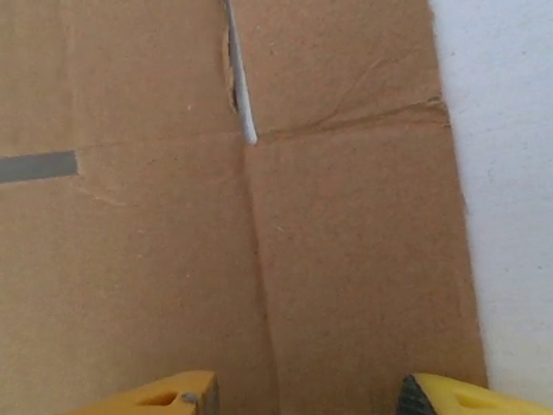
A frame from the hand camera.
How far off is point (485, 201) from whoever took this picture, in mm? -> About 88mm from the camera.
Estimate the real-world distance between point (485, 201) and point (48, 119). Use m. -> They're about 0.087m apart.
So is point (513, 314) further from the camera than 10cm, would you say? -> Nope
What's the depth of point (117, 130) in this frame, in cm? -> Close to 11.1cm.
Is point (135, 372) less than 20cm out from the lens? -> Yep
